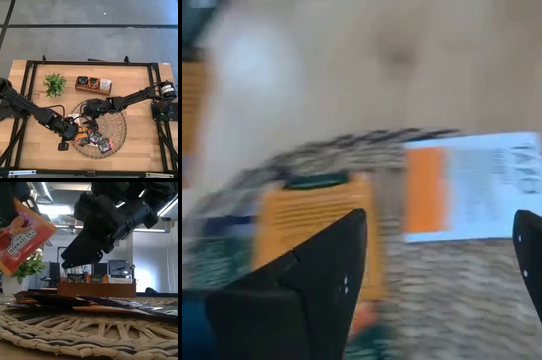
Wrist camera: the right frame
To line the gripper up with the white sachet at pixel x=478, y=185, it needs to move 3.0 cm right.
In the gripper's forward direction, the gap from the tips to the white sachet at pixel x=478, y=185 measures 7.8 cm.
